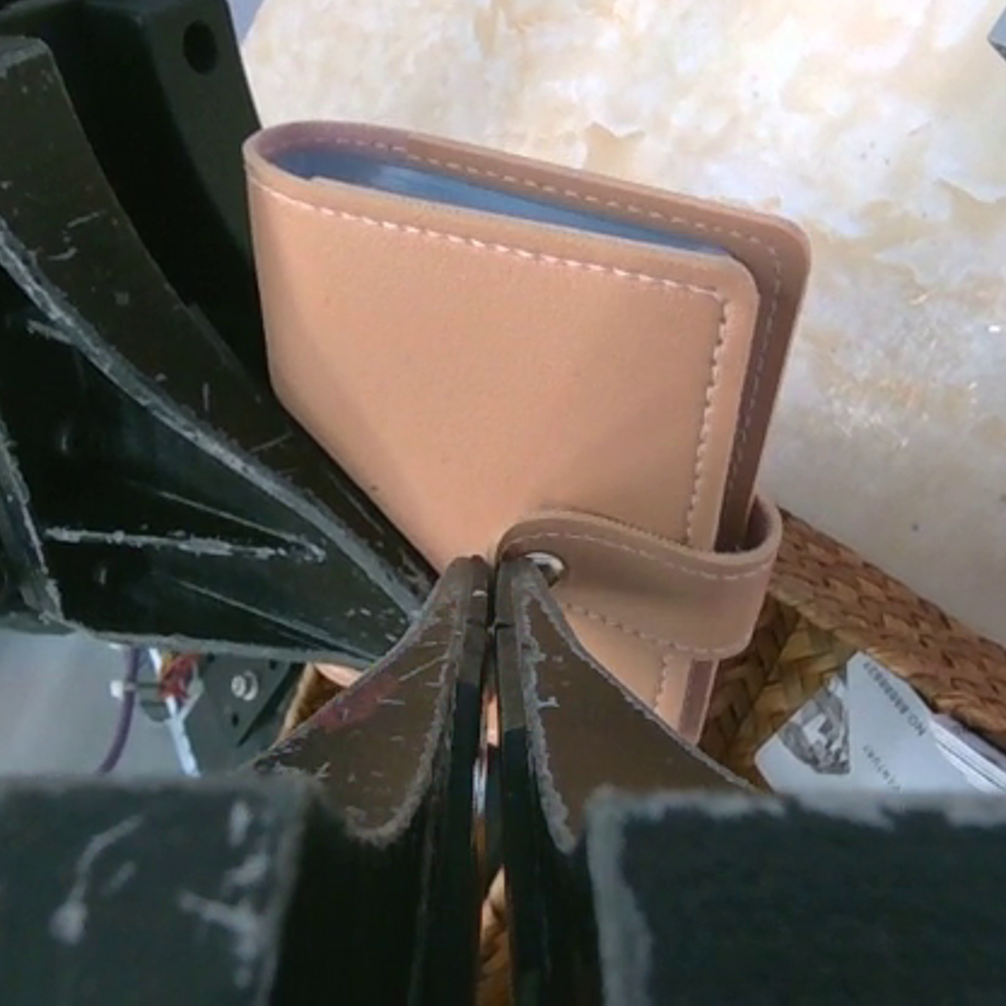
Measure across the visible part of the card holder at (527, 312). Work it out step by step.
Real span ≈ 7.3 cm
Edges: (270, 367), (757, 479)
Apparent span = √((757 − 270)² + (479 − 367)²) = 500 px
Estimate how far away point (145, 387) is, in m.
0.151
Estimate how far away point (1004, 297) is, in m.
0.288
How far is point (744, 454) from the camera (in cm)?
13.5
